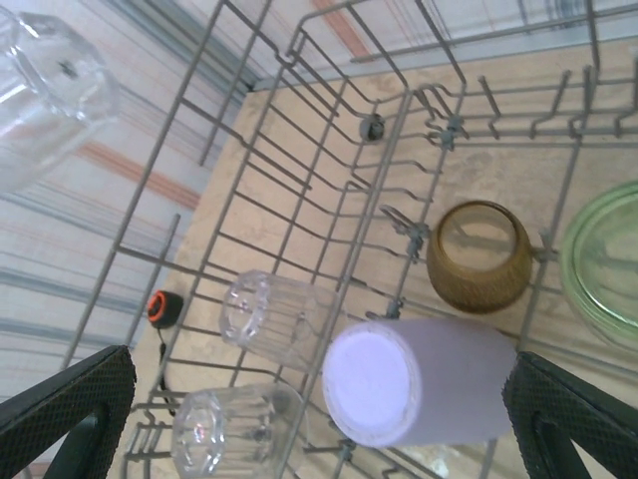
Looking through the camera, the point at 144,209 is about 27.7 inches away.
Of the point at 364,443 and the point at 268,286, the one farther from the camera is the point at 268,286.
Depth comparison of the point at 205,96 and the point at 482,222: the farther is the point at 205,96.
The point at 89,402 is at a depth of 3.1 inches.
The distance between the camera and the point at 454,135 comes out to 14.4 inches.
